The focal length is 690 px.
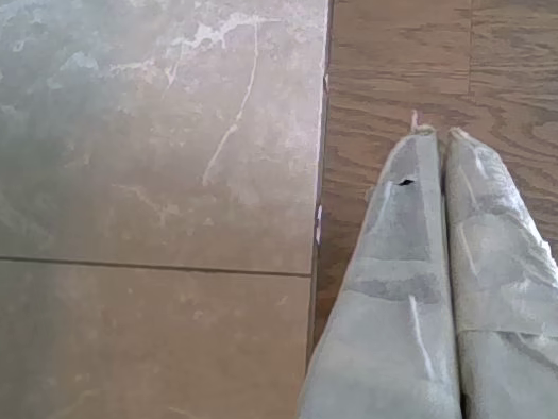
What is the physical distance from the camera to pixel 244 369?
607mm

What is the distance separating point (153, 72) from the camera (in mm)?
638

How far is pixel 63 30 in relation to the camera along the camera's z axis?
650 mm

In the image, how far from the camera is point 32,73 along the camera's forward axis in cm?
65.0

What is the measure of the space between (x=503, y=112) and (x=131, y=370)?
1.290 ft

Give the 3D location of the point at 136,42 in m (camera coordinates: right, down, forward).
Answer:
(-0.124, -0.150, 0.642)

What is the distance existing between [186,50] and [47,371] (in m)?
0.30

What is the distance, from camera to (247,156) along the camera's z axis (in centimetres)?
62.2

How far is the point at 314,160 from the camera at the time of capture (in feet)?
2.02

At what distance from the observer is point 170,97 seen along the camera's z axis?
63.4 cm

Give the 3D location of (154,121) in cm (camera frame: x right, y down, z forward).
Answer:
(-10.6, -7.8, 63.4)

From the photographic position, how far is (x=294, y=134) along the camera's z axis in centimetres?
61.9

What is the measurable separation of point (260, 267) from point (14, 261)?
213mm

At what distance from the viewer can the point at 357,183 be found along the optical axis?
2.004ft

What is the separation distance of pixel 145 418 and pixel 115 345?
0.07m

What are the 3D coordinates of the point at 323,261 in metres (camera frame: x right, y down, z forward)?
(0.042, 0.045, 0.609)

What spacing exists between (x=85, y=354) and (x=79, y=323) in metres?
0.03

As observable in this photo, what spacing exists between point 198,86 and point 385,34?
6.84 inches
